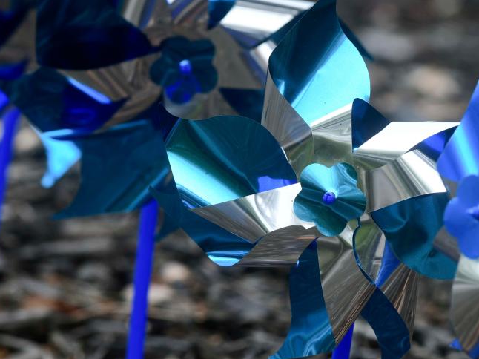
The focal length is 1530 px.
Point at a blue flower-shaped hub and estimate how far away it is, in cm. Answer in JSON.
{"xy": [475, 216], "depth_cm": 55.5}
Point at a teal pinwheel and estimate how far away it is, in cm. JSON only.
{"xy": [313, 188], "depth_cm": 57.7}
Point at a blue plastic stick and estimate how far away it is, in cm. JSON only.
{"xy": [137, 330], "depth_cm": 69.2}
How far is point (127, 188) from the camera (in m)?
0.663
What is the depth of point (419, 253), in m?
0.572
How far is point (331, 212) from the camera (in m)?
0.577
